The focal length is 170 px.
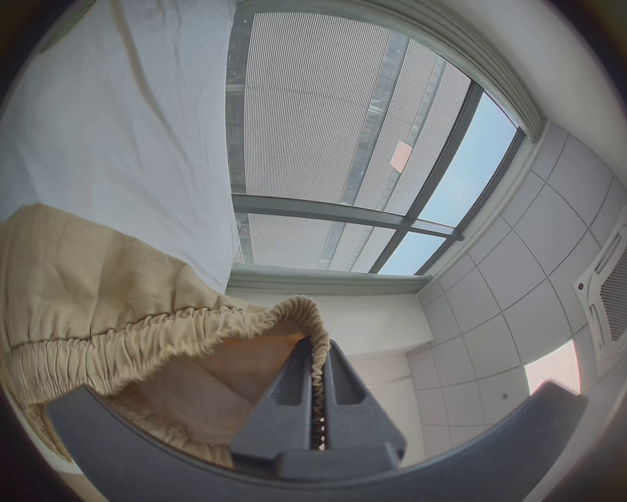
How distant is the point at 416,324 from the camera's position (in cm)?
216.6

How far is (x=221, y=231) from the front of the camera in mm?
1005

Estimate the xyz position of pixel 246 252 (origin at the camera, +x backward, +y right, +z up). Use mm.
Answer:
(-1640, -679, -11)

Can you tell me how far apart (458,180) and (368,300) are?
1819mm

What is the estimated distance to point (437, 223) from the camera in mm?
1712

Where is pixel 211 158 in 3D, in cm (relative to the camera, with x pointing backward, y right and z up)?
(-71.4, -51.5, 46.6)

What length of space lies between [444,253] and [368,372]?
2.11 meters

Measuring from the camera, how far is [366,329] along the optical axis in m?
1.99

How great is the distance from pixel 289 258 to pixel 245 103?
140.8cm

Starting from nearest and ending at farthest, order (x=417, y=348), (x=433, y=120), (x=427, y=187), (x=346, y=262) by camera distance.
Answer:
(x=433, y=120), (x=427, y=187), (x=346, y=262), (x=417, y=348)

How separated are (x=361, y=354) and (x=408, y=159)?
83.03 inches

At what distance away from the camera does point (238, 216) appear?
131.8cm

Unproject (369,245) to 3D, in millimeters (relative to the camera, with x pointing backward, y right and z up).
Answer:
(-1769, 599, 55)

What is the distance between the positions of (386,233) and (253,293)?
5.392 feet

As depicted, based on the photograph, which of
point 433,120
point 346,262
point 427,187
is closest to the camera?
point 433,120

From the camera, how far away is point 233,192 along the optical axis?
126.6 centimetres

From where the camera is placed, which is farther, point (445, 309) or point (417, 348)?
point (417, 348)

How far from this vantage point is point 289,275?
1.78 meters

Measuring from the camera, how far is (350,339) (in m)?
1.87

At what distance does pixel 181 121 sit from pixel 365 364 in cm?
319.1

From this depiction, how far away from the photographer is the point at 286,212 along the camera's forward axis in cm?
131.3

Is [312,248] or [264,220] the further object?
[312,248]

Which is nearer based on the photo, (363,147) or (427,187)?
(363,147)
